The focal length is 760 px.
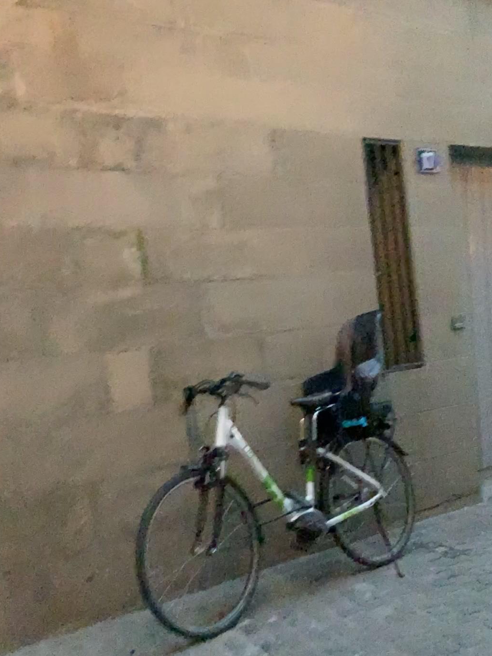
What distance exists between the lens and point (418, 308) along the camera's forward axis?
492cm

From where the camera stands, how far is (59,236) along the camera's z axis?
343 centimetres

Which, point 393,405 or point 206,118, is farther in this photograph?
point 393,405

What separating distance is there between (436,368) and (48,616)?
2.89 metres

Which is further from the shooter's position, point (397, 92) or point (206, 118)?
point (397, 92)

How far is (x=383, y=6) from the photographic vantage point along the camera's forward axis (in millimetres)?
4917

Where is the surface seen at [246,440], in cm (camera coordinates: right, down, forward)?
(0, 59, 395)

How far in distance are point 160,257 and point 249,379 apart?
0.79 m

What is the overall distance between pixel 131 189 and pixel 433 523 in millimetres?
2646

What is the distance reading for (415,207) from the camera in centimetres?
496

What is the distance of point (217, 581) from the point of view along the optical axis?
12.4 feet

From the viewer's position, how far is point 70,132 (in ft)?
11.5

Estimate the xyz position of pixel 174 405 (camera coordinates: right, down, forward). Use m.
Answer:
(-0.35, 0.38, 3.73)

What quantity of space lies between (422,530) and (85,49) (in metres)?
3.19

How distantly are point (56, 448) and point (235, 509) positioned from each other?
3.45 ft

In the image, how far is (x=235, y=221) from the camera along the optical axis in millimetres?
4060

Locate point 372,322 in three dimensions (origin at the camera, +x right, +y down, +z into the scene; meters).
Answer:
(0.74, -0.03, 4.48)

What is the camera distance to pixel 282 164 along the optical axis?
4.30 m

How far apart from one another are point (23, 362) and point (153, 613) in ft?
4.09

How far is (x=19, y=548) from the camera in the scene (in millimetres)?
3182
